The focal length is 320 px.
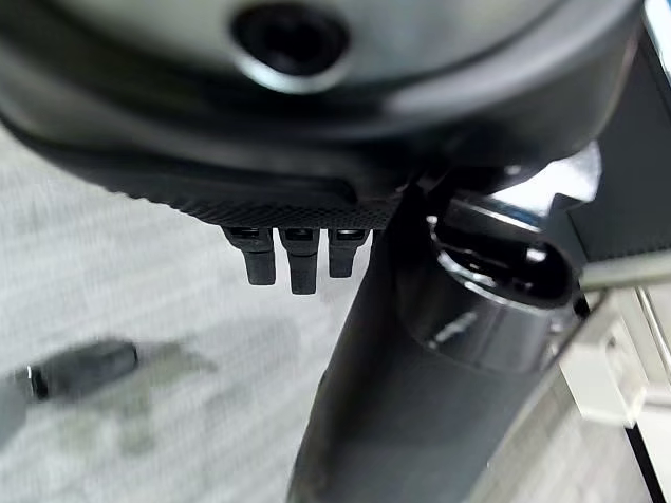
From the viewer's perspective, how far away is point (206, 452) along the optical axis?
561mm

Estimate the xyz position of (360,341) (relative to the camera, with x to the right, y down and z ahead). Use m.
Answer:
(0.007, 0.025, 0.087)

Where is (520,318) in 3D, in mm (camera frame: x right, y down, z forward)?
(39, 14, 65)

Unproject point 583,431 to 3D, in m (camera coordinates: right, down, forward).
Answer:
(0.920, 0.667, 1.121)

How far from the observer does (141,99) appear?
53mm

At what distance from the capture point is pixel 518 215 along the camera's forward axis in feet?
0.21

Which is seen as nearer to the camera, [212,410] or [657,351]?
[212,410]

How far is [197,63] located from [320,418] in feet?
0.33

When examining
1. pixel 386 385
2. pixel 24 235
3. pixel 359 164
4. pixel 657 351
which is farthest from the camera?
pixel 657 351

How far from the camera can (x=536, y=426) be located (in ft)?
3.22

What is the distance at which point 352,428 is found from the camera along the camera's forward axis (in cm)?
9.4

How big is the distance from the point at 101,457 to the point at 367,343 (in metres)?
0.63

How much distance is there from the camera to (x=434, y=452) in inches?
3.41

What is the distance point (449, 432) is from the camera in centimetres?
8.3

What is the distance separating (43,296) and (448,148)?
0.66m

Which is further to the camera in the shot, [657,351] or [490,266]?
[657,351]

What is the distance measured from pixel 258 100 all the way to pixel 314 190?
0.070 feet

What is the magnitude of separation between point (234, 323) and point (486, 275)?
0.60 m

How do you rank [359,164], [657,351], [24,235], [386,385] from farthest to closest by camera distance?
[657,351] > [24,235] > [386,385] > [359,164]

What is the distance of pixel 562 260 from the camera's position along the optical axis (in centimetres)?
6.8

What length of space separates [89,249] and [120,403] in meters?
0.26

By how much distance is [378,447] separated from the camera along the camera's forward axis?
0.300ft

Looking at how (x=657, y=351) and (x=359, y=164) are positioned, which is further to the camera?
(x=657, y=351)
